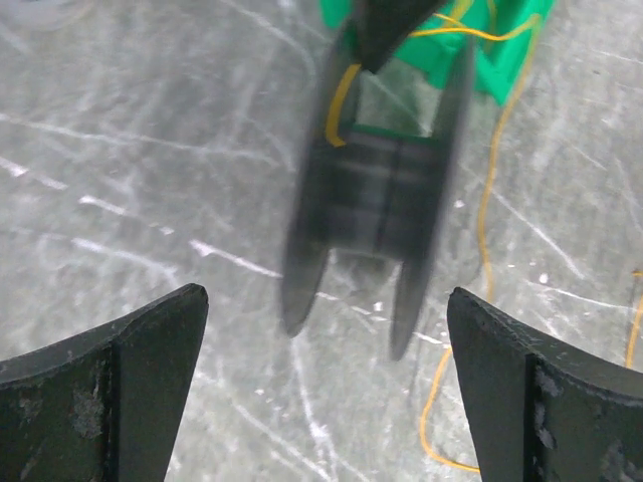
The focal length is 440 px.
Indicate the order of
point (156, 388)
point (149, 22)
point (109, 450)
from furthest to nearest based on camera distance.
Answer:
point (149, 22) → point (156, 388) → point (109, 450)

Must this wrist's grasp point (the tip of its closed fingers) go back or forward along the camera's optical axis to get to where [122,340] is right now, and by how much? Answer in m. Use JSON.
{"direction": "back", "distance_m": 0.053}

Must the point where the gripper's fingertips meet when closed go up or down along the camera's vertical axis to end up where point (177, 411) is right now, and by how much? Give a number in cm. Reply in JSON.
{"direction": "down", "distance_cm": 3.0}

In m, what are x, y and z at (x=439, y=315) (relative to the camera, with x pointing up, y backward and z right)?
(-0.065, -0.369, 0.102)

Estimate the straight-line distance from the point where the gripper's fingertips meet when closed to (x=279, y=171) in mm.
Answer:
256

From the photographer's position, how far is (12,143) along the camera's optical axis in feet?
1.376

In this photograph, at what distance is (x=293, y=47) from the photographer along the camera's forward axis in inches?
15.38

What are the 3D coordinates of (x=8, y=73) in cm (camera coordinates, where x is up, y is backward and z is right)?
(15.8, -42.2, -29.6)

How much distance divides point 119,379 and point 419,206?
18.3cm

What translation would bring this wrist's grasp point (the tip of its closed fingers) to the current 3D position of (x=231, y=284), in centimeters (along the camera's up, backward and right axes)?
(-2.1, -24.1, -8.1)

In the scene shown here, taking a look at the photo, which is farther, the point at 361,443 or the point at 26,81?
the point at 26,81

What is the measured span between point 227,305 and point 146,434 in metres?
0.287

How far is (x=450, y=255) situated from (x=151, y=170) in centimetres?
27.9

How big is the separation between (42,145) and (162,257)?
15.8 centimetres

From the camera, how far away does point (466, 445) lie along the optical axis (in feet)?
1.190

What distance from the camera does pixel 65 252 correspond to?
41.0 centimetres

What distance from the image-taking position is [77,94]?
0.413 metres

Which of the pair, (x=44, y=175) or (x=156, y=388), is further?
(x=44, y=175)

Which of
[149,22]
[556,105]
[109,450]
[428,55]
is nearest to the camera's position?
[109,450]

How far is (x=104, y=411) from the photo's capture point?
0.292 ft

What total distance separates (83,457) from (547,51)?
423mm

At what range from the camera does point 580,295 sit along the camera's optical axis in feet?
1.165

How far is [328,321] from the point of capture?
14.95 inches

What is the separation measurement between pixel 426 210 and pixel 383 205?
0.103 ft

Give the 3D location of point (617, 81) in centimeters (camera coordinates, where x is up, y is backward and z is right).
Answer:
(13.6, -35.6, 25.3)

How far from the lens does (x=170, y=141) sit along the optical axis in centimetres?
40.2
